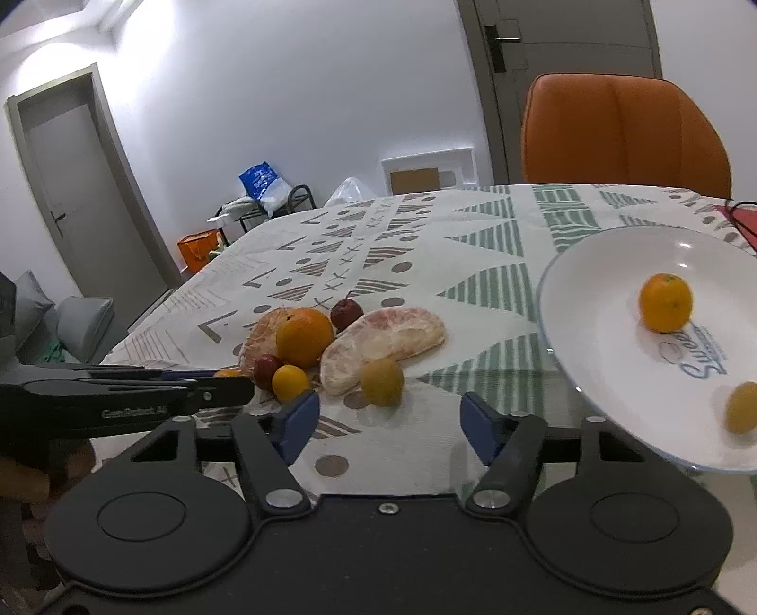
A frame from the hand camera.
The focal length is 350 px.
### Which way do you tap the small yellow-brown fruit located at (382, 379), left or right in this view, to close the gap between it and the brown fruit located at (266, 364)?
Left

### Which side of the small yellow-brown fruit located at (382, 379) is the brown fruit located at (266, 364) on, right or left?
Left

